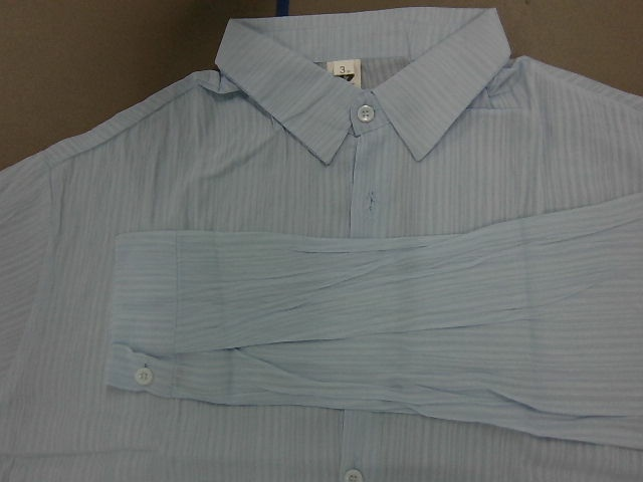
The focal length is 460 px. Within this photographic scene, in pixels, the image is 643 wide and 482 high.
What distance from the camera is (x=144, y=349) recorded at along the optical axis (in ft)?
1.114

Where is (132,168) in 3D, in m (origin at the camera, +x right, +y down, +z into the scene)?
(-0.148, -0.056, 0.361)

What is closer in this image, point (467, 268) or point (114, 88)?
point (467, 268)

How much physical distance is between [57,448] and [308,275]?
22.0 cm

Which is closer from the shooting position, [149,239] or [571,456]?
[571,456]

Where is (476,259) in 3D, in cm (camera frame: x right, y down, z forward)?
(10.7, 1.4, 32.4)

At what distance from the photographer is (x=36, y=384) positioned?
0.345 m

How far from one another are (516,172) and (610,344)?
13.1 cm

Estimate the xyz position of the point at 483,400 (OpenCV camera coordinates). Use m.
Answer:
(0.107, 0.107, 0.310)

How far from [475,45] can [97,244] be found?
318 millimetres

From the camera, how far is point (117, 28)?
38.0cm

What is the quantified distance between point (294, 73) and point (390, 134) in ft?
0.284

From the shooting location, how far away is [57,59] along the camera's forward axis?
382 millimetres

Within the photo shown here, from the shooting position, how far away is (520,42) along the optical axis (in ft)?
1.124

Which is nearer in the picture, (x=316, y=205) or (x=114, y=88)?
(x=316, y=205)

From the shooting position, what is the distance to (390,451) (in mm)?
312

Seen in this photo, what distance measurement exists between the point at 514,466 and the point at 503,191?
184 millimetres

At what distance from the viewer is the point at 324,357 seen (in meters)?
0.325

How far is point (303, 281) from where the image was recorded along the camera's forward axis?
33.4 cm

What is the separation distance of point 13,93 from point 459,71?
0.357m

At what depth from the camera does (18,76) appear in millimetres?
384
